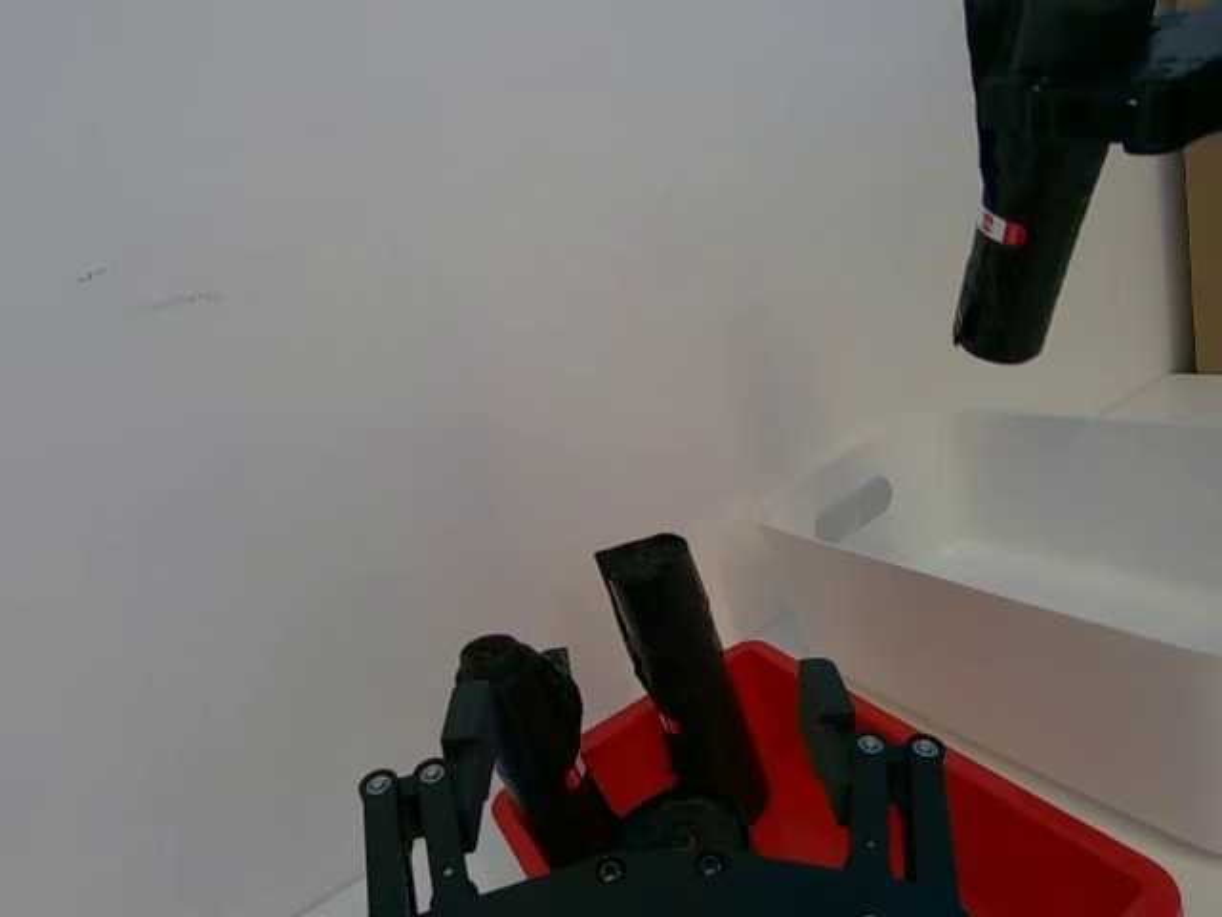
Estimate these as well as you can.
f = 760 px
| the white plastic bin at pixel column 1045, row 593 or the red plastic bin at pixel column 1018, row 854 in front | the red plastic bin |
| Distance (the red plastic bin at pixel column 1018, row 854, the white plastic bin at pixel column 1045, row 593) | 261 mm |
